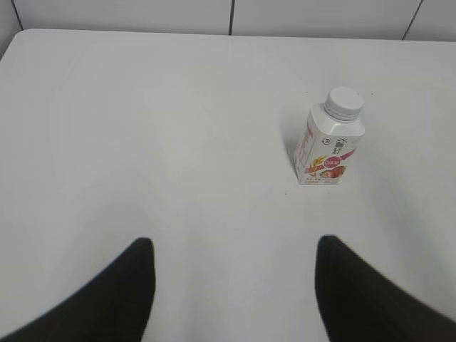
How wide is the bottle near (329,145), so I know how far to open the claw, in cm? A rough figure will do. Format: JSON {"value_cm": 6}
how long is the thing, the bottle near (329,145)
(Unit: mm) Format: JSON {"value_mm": 117}
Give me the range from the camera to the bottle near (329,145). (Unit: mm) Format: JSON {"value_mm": 369}
